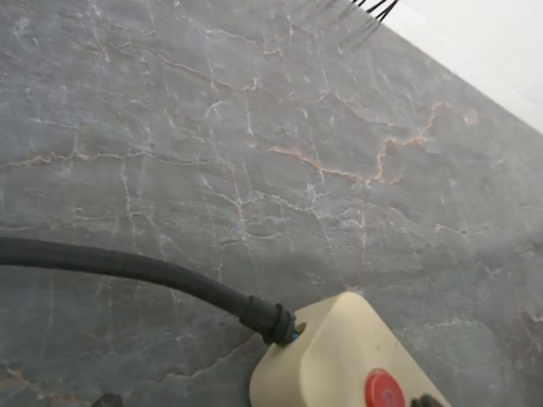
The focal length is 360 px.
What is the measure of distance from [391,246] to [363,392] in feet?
0.332

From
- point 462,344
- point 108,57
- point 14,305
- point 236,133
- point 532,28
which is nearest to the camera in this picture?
point 14,305

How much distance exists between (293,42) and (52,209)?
0.562 ft

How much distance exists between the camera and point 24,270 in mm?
105

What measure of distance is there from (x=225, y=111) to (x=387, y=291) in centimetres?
11.6

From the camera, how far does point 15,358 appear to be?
0.096 metres

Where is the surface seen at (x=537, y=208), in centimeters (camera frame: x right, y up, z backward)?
(24.1, -0.4, -33.1)

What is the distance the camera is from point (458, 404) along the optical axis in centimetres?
17.9

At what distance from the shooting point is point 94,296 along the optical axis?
0.112 m

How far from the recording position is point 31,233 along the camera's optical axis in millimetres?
110

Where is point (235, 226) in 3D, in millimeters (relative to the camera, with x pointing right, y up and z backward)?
(-15, -9, -151)

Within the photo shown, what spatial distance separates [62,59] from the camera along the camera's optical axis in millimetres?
139

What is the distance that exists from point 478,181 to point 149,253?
0.871 feet

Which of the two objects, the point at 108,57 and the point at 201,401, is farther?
the point at 108,57

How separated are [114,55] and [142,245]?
8.0cm

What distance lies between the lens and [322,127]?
210mm

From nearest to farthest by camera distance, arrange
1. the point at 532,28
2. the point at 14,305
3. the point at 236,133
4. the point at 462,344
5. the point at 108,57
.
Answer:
the point at 14,305 < the point at 108,57 < the point at 236,133 < the point at 462,344 < the point at 532,28

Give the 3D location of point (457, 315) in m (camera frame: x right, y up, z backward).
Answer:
(0.105, -0.059, -0.206)

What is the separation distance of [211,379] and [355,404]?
0.046 metres

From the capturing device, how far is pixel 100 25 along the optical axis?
15.5cm

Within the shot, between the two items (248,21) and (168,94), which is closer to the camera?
(168,94)

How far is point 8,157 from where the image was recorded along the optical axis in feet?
0.379

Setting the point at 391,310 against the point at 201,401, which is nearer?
the point at 201,401
